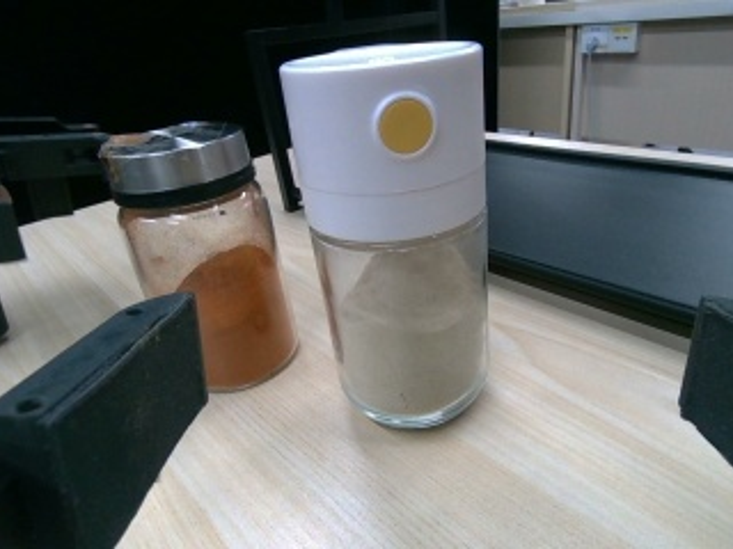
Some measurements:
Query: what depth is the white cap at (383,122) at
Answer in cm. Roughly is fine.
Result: ~14 cm
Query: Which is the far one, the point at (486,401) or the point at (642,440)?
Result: the point at (486,401)
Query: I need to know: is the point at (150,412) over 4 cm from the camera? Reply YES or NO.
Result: YES
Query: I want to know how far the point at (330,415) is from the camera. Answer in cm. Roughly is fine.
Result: ~21 cm
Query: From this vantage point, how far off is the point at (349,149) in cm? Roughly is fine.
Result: ~14 cm
